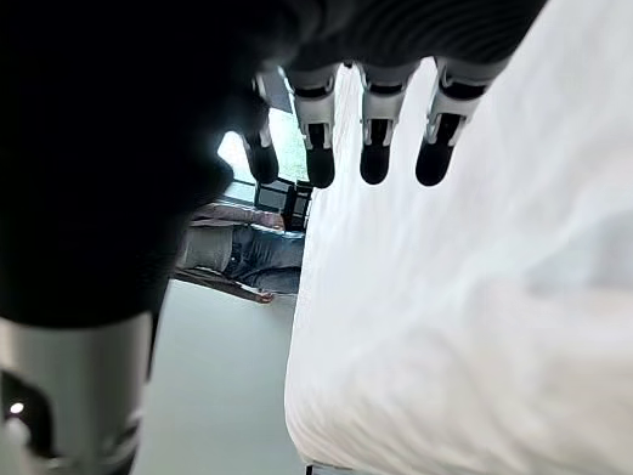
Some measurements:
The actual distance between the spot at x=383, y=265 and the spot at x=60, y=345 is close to 38 centimetres.
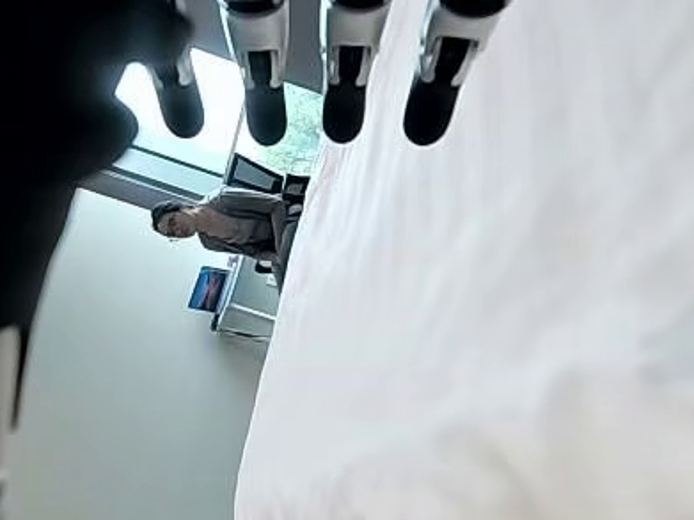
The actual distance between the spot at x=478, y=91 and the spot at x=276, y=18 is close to 29 centimetres.
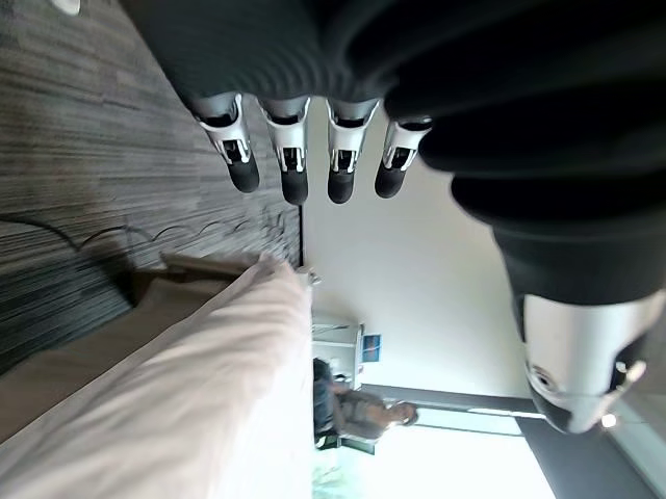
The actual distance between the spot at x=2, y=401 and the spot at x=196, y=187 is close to 104 centimetres.
